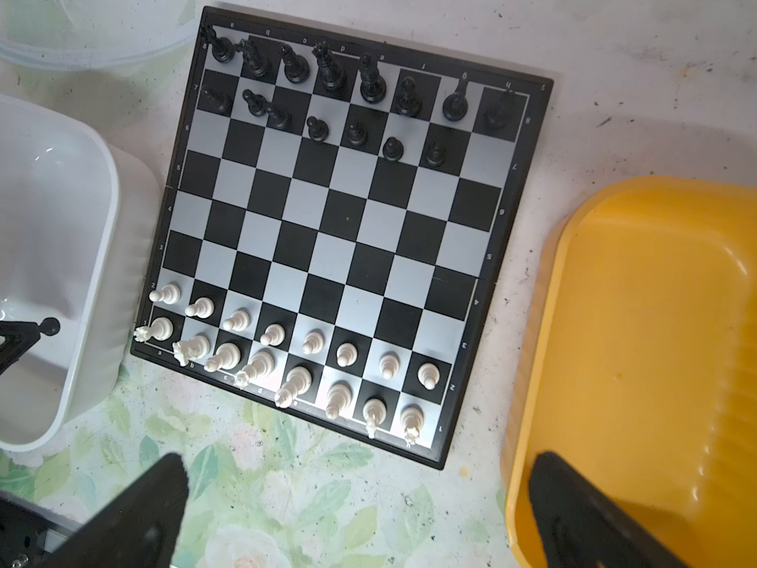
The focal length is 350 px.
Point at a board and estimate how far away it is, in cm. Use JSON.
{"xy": [338, 219], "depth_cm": 28.0}
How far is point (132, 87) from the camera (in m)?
0.32
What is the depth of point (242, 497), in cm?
31.9
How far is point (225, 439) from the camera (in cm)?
32.0
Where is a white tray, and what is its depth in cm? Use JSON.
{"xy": [27, 117], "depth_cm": 27.8}
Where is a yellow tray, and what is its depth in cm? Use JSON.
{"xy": [711, 347], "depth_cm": 25.4}
